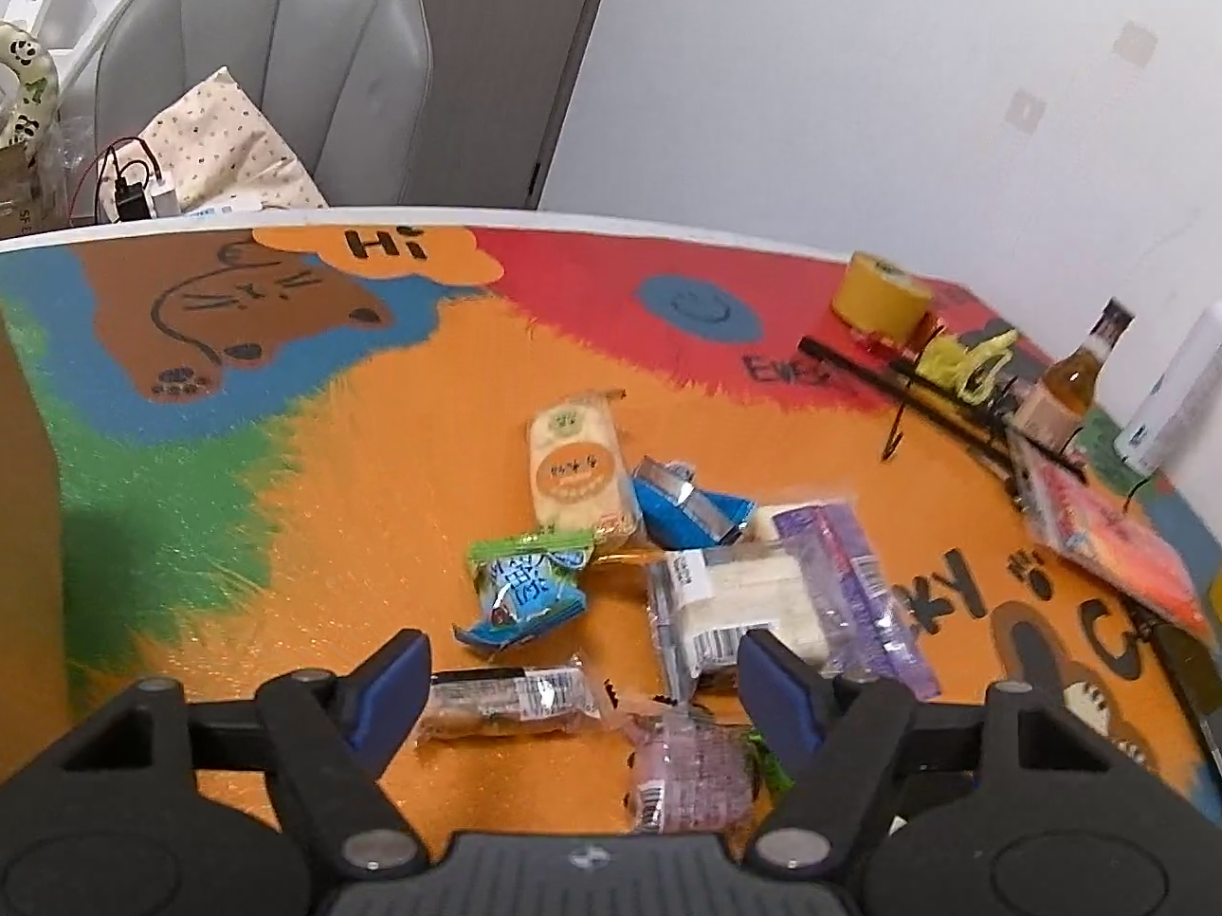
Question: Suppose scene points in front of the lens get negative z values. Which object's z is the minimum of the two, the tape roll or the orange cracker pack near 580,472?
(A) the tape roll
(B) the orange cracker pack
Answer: A

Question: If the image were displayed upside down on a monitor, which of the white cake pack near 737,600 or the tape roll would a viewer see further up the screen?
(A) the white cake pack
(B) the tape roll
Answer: A

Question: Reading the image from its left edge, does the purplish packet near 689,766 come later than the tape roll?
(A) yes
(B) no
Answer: B

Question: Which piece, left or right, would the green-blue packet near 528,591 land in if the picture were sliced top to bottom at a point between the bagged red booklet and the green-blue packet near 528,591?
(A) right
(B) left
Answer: B

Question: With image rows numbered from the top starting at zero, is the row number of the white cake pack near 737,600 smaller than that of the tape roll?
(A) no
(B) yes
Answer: A

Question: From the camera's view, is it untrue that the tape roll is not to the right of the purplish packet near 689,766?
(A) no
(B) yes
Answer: B

